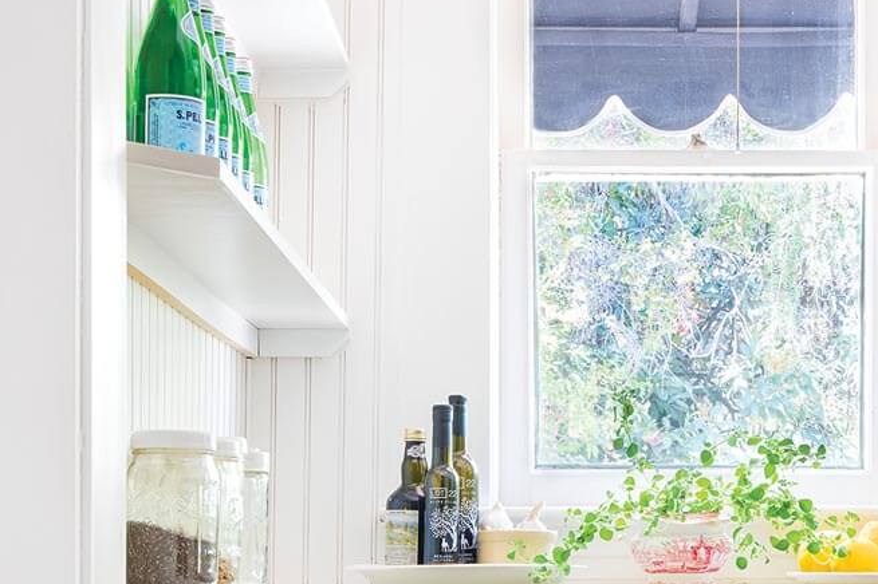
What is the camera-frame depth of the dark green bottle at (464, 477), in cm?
264.1
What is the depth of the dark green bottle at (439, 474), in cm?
260.5
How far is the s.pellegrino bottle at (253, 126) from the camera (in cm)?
215.0
